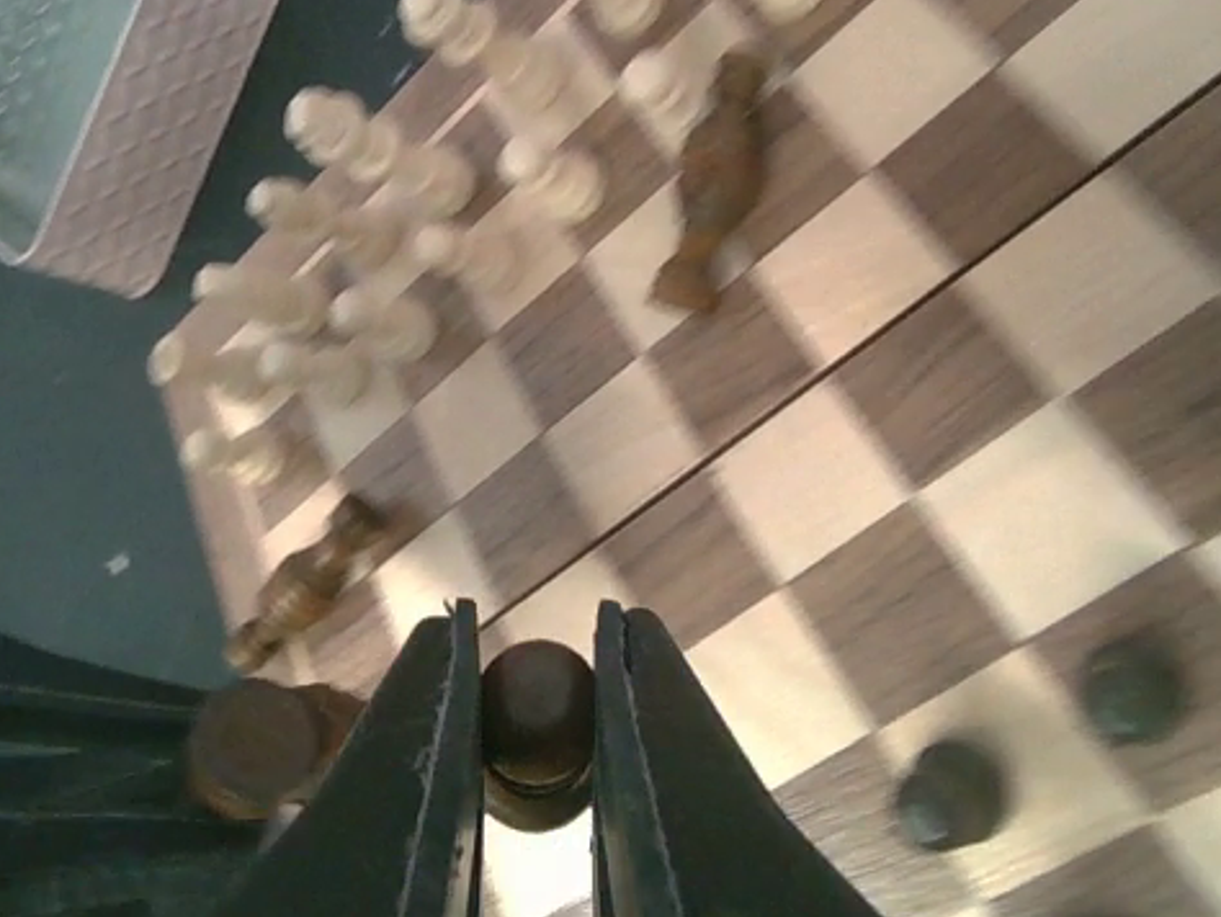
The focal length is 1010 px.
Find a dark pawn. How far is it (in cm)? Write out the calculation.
Position in the image: (1129, 676)
Opposite edges: (1082, 708), (1180, 676)
Size in the image = sqrt((1180 - 1082)**2 + (708 - 676)**2) = 103 px
Real size ~ 1.5 cm
Distance from the camera = focal length * real size / size in the image = 1010 * 1.5 / 103 = 14.7 cm
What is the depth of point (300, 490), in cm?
27.9
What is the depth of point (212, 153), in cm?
37.9
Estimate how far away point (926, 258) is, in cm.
19.2
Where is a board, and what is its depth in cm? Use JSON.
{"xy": [998, 415], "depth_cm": 17.9}
